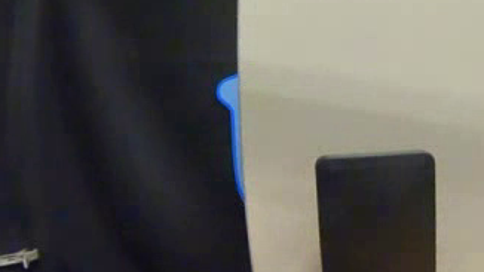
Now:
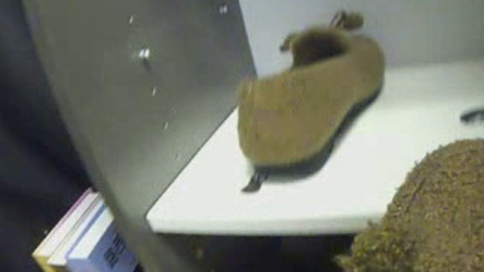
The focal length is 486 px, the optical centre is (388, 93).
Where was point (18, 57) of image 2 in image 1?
[154, 174]
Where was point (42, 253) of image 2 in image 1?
out of view
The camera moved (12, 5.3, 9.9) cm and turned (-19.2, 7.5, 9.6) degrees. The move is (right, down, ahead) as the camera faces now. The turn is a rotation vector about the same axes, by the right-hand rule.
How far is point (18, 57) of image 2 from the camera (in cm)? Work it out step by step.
Same point in image 1: (154, 174)
Lens distortion: too large to triangulate
Depth ≈ 65.3 cm
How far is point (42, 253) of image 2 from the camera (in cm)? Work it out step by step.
Same point in image 1: out of view, so can't triangulate
Depth ≈ 39.2 cm
